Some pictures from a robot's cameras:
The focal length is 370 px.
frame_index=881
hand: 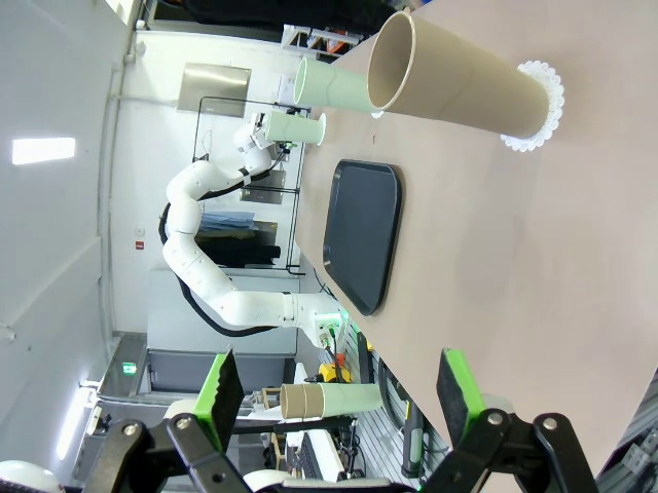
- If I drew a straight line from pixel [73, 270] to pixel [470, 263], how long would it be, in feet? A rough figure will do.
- Measured in 3D, the distance from pixel [73, 270] to pixel [470, 263] is 12 feet.
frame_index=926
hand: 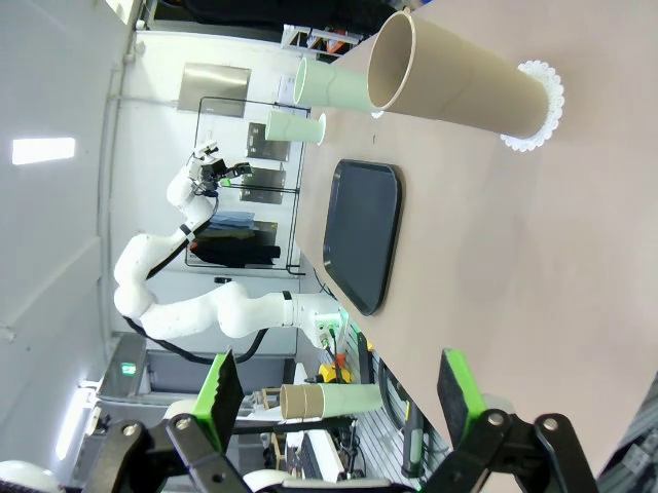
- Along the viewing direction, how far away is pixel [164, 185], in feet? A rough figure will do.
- Looking through the camera, pixel [164, 185] is about 14 feet away.
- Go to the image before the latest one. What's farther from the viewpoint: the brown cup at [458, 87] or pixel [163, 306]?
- Checking the brown cup at [458, 87] against pixel [163, 306], the farther from the camera turns out to be pixel [163, 306].
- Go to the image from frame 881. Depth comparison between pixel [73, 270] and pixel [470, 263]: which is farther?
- Between pixel [73, 270] and pixel [470, 263], the more distant from the lens is pixel [73, 270].
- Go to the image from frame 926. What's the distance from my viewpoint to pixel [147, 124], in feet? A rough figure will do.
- Along the camera's viewing axis, pixel [147, 124] is 13 feet out.
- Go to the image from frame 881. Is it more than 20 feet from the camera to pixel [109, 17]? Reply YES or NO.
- NO
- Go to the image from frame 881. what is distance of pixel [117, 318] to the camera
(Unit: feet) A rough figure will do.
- Looking through the camera, pixel [117, 318] is about 15 feet away.
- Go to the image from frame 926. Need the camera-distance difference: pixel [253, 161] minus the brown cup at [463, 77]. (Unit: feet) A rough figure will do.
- Measured from the camera, pixel [253, 161] sits behind the brown cup at [463, 77] by 14 feet.
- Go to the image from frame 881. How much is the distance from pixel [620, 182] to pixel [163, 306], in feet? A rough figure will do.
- Taking depth into account, pixel [620, 182] and pixel [163, 306] are 17 feet apart.
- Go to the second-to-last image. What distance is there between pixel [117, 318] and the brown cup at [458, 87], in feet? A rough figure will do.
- As the crow flies, pixel [117, 318] to the brown cup at [458, 87] is 17 feet.
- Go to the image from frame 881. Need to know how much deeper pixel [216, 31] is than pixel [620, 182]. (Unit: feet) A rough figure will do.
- Depth-wise, pixel [216, 31] exceeds pixel [620, 182] by 13 feet.
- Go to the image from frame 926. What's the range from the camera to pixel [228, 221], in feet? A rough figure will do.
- The estimated depth of pixel [228, 221] from the camera is 14 feet.
